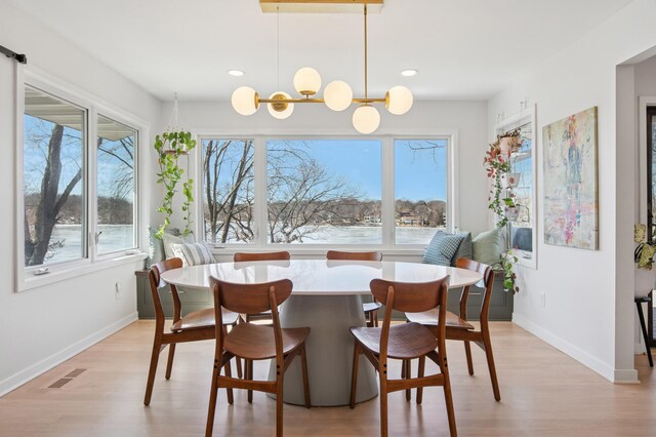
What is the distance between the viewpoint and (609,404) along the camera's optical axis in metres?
2.42

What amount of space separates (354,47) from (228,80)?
1408 millimetres

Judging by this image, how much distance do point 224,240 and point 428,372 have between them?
2.94 metres

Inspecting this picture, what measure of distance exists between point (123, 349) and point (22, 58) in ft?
7.33

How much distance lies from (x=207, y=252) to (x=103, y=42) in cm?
219

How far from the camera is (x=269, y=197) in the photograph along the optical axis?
4.92m

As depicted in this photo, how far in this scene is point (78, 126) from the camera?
343cm

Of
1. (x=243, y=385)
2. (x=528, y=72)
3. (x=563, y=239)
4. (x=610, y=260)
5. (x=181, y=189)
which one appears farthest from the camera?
(x=181, y=189)

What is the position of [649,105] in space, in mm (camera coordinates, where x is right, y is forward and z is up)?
(2477, 3193, 873)

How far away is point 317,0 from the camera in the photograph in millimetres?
2475

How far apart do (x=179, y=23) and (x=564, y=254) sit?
3362mm

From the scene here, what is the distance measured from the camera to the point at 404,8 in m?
2.62

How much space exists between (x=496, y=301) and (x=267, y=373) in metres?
2.56

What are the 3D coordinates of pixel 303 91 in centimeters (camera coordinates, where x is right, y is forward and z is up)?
(-14, 246, 75)

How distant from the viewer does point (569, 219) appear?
3.20 m

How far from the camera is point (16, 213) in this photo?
264cm

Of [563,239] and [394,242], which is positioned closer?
[563,239]

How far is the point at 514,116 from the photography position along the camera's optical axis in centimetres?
414

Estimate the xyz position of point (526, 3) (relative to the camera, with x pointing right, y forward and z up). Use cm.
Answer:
(124, 258, 134)

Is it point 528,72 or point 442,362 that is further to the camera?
point 528,72

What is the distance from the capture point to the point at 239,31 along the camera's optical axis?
2.97 meters

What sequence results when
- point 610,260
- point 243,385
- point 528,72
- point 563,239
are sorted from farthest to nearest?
point 528,72
point 563,239
point 610,260
point 243,385
